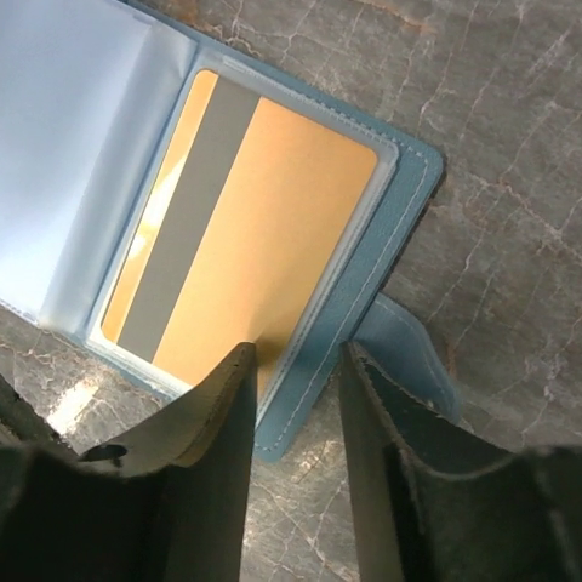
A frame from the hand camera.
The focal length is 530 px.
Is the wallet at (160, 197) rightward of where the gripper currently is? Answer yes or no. No.
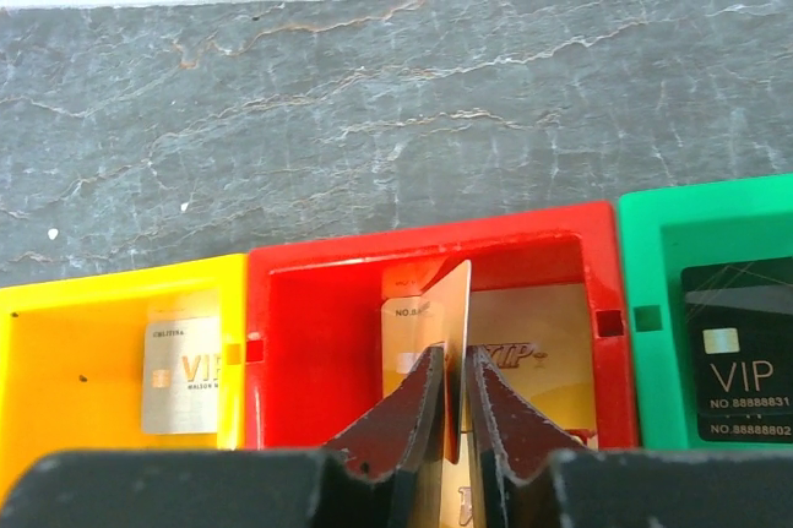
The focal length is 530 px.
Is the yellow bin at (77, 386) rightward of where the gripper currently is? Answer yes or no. No.
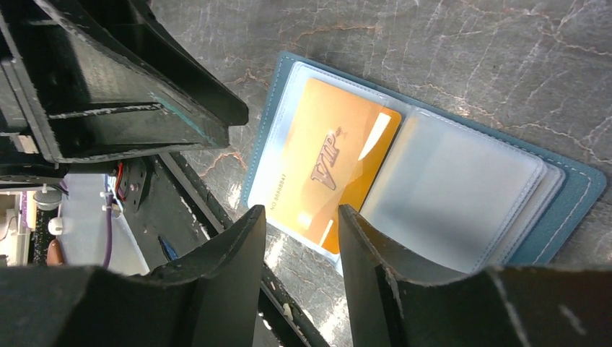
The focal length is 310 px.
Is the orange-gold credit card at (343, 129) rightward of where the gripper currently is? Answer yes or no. Yes.
